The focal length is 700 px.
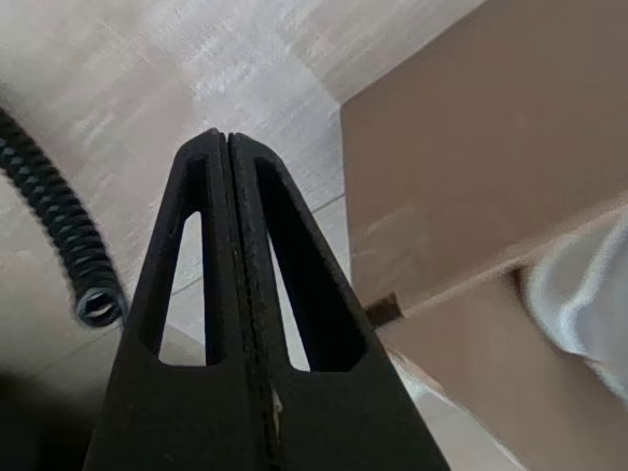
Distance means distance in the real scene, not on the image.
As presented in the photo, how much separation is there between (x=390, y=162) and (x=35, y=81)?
0.167m

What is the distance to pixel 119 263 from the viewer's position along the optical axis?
1.256 ft

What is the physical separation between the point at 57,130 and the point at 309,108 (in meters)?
0.123

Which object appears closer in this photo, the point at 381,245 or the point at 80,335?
the point at 381,245

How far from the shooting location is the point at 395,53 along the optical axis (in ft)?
0.999

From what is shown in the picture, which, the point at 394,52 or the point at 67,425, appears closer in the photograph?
the point at 394,52

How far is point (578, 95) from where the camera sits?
230 mm

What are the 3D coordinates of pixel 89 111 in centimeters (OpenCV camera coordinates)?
(-10.7, -5.9, 31.9)

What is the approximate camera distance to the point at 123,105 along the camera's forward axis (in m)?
0.317

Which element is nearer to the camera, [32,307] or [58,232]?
[58,232]

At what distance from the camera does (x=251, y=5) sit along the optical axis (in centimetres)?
28.6

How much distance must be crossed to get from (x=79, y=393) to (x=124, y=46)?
0.292 m

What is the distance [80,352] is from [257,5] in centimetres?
28.1

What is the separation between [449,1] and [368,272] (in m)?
0.121

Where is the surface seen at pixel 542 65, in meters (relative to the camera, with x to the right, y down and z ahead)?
(0.073, -0.057, 0.248)

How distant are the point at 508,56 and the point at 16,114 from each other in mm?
218

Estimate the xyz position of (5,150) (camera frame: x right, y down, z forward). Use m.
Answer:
(-0.139, -0.038, 0.296)

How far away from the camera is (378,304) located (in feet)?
0.745

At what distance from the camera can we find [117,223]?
36.6cm

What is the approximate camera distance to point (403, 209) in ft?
0.817

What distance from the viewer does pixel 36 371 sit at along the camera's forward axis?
47.6 cm
